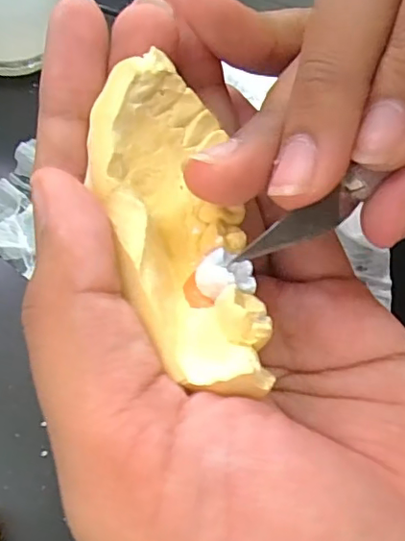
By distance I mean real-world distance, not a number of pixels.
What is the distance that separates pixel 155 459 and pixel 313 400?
0.045 meters

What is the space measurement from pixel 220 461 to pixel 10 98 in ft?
0.771

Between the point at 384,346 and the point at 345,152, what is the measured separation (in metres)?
0.044

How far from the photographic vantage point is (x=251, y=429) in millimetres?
83

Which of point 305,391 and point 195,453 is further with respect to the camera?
point 305,391

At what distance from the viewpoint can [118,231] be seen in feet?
0.326

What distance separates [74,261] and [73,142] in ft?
0.102

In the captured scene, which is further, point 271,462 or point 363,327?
point 363,327

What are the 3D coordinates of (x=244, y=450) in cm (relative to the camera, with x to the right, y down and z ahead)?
(0.6, 2.4, 7.9)

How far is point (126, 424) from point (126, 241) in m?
0.033

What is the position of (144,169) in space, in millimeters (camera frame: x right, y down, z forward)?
(-11, -20, 108)

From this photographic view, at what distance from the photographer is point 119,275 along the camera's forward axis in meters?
0.097

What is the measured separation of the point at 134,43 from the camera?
104 millimetres

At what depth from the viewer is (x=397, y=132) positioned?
0.091 m

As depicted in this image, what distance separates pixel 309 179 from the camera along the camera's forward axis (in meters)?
0.094

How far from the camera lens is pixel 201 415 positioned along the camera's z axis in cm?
8.3

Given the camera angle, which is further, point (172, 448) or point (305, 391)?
point (305, 391)

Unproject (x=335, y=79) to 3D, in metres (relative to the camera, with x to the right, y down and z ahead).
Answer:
(0.022, -0.032, 0.093)

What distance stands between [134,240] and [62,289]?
17 mm

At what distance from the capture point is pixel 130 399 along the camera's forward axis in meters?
0.082

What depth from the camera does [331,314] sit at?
0.385ft
